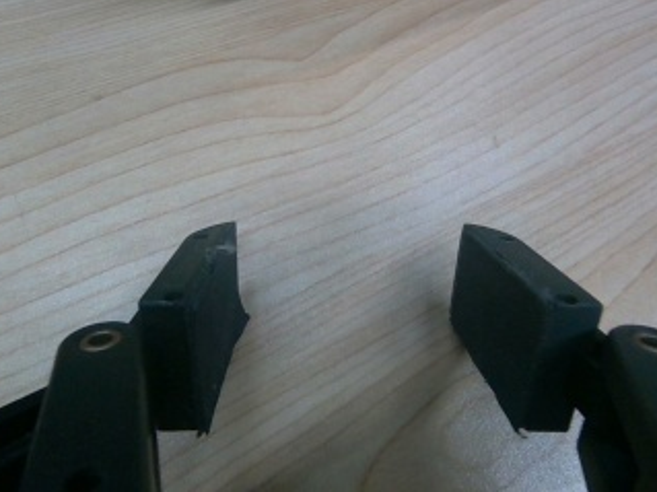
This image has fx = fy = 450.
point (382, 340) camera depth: 10.8 cm.
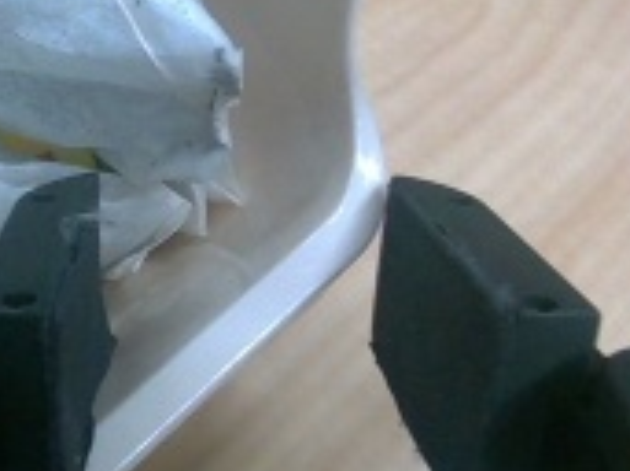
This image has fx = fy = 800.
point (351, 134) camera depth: 11.1 cm.
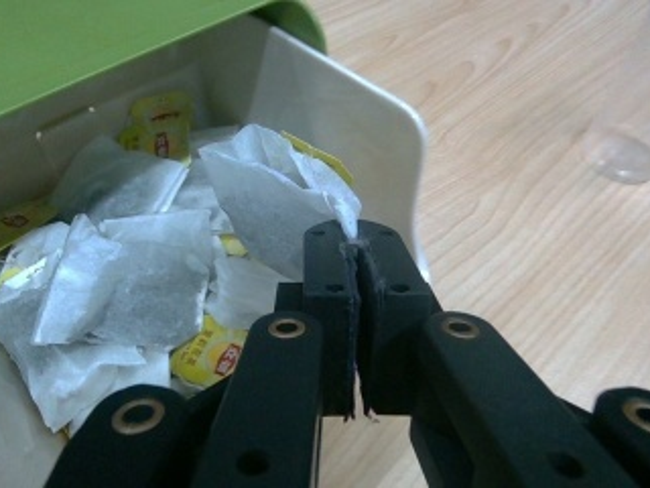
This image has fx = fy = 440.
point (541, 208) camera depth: 26.0 cm.
